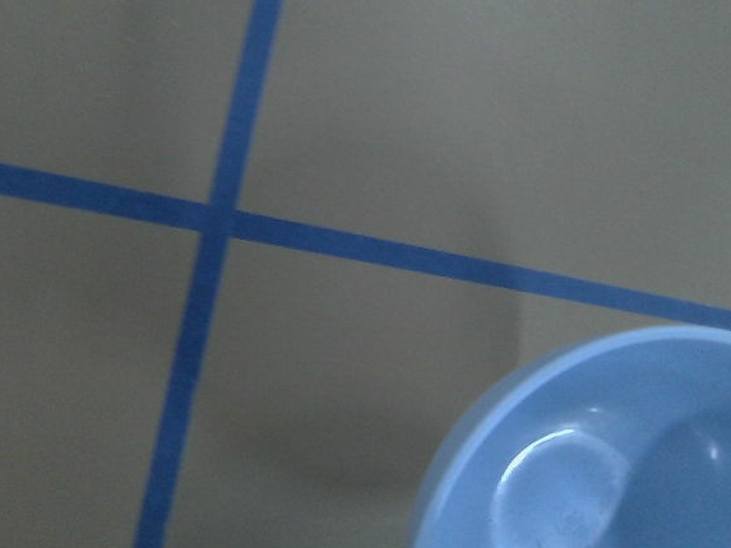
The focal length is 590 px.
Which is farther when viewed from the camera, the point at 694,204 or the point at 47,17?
the point at 694,204

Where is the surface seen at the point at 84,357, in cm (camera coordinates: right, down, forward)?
(-9.4, 2.8, 19.7)

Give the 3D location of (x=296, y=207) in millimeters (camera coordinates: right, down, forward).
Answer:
(-25, -24, 215)

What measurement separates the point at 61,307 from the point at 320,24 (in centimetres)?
13.3

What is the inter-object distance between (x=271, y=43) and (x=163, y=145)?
52 millimetres

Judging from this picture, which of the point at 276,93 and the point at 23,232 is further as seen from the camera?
the point at 276,93

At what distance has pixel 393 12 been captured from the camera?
22.2cm

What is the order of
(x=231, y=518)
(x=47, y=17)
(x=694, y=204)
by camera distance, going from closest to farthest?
(x=47, y=17), (x=231, y=518), (x=694, y=204)

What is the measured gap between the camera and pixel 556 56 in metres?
0.246

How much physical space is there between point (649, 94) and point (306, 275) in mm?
173

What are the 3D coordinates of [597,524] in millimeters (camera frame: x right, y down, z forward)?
(79, 86, 203)

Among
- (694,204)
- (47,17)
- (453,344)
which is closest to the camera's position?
(47,17)

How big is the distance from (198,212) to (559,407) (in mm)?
138

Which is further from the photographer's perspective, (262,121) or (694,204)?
(694,204)

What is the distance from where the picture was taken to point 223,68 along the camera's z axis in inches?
7.99

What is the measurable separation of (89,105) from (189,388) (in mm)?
100

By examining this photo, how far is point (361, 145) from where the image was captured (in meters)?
0.221

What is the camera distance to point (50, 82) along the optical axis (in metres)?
0.187

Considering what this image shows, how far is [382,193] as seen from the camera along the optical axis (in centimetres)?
22.5

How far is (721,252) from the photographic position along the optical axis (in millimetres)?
280

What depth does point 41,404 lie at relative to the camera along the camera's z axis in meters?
0.194

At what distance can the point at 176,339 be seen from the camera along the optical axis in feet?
0.675

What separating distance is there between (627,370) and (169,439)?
0.155 meters
